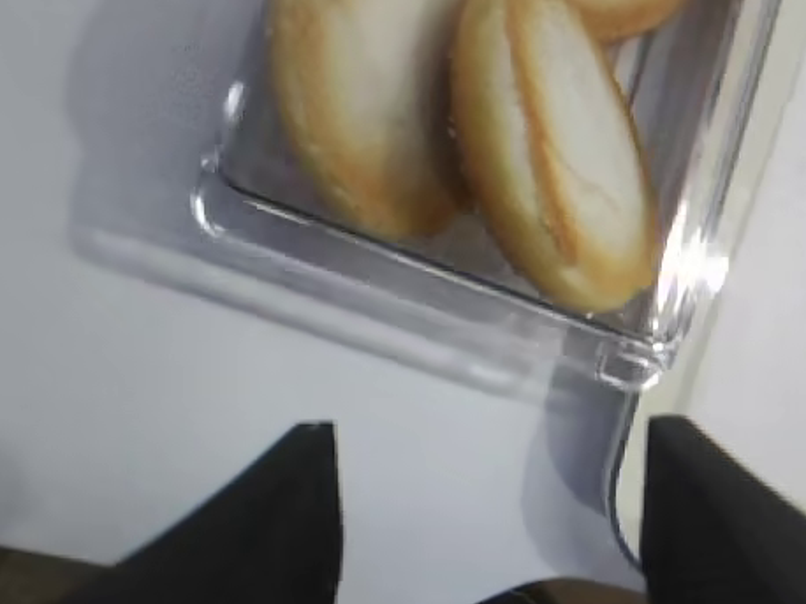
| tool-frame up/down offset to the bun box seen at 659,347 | 2.6 cm down |
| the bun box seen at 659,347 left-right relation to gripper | right |
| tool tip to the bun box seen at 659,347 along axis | 11.8 cm |
